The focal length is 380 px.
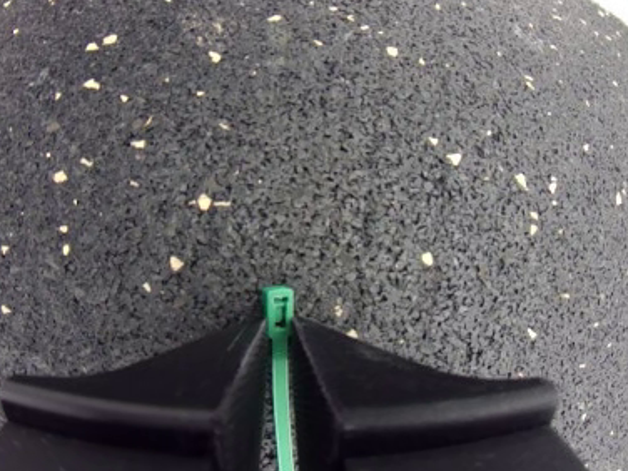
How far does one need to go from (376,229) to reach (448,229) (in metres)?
0.03

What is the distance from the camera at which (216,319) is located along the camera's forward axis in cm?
11.4

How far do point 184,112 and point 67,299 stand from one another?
78 millimetres

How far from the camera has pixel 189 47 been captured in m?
0.13

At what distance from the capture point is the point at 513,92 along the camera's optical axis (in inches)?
5.65

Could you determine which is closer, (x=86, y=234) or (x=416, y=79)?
(x=86, y=234)

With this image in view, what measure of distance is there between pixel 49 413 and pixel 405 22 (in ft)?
0.57

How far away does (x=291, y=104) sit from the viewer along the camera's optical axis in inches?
5.09

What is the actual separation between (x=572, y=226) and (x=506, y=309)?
0.168 feet

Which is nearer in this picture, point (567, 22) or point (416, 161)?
point (416, 161)

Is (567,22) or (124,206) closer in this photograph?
(124,206)

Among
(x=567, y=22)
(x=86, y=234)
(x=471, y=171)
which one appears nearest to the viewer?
(x=86, y=234)

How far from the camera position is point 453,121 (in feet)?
0.45

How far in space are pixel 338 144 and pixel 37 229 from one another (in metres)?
0.11

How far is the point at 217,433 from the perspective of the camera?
0.04 meters

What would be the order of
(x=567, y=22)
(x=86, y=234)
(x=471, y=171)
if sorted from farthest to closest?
1. (x=567, y=22)
2. (x=471, y=171)
3. (x=86, y=234)

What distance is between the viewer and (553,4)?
163 millimetres

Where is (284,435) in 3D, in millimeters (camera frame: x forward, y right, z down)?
(108, -8, 63)

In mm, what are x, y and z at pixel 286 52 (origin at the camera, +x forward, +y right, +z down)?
(133, -10, -70)

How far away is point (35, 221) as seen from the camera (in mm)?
111

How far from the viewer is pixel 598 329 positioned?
131mm

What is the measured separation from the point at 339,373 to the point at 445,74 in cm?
13.0

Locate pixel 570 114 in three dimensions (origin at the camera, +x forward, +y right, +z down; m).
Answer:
(0.147, 0.126, -0.057)
